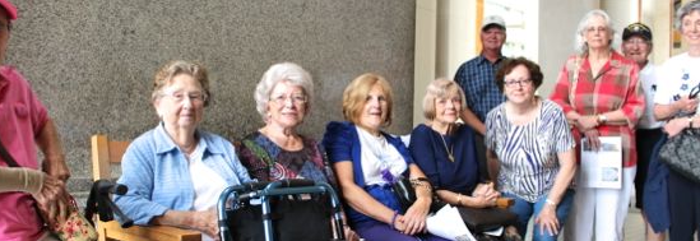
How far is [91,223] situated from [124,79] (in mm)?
1208

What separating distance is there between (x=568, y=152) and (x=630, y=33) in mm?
1513

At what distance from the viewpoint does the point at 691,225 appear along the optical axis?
4630mm

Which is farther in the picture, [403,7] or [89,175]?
[403,7]

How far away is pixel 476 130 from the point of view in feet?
17.5

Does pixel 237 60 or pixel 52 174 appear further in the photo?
pixel 237 60

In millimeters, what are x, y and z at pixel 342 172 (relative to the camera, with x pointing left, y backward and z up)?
(41, -4086, -278)

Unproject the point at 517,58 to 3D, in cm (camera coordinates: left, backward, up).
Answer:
(-101, -466, 38)

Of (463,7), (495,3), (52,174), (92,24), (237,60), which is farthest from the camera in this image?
(495,3)

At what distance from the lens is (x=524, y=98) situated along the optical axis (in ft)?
14.9

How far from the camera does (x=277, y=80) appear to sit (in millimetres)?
3906

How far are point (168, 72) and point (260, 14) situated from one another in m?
1.20

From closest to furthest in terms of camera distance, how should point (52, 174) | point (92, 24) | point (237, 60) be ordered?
point (52, 174), point (92, 24), point (237, 60)

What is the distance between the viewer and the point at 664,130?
4.73 metres

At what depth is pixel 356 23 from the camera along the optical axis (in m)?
5.26

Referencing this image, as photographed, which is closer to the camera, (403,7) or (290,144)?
(290,144)

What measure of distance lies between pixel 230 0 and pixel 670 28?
9352 mm

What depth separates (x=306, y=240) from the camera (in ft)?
10.7

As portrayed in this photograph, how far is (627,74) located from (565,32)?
488 cm

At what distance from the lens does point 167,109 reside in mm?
3446

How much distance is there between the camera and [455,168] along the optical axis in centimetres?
445

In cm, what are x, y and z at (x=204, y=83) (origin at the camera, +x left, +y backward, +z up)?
(67, -355, 17)

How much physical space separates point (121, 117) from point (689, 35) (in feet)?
10.9
